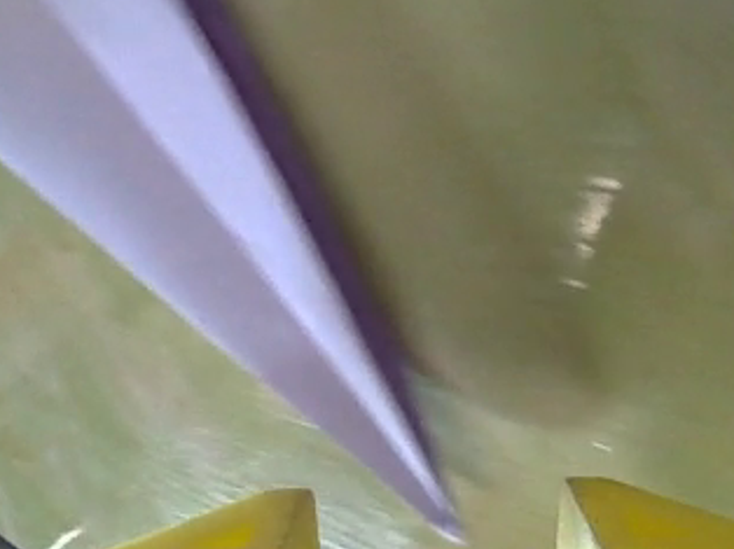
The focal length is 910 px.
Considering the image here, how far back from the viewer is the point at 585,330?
3.91 inches

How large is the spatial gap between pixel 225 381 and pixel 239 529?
0.242ft

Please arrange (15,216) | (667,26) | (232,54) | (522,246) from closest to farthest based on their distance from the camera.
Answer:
(667,26) → (522,246) → (232,54) → (15,216)

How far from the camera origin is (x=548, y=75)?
8.8 centimetres

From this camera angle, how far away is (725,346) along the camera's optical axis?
88 millimetres

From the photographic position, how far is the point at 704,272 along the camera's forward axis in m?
0.086

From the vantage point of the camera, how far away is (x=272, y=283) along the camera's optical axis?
0.446 feet

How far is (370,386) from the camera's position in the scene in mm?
129

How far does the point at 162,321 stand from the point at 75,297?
0.030 metres

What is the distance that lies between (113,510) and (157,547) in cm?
14.4

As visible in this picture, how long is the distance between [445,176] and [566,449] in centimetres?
3.5

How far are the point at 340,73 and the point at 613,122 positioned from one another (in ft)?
0.119

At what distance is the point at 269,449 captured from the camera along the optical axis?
0.156m

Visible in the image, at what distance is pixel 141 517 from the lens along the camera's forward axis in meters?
0.206

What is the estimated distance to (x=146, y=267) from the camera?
0.524ft

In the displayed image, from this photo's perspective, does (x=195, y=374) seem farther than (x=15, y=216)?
No

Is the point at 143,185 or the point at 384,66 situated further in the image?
the point at 143,185

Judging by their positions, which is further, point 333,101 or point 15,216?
point 15,216

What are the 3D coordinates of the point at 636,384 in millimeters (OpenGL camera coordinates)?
(29, -12, -98)

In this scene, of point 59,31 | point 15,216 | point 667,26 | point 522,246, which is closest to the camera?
point 667,26

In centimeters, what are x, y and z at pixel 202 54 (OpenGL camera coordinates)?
(-2.3, 3.0, -12.4)

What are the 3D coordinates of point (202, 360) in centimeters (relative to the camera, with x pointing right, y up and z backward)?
(-2.8, -1.4, -16.0)

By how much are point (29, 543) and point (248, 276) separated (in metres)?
0.171
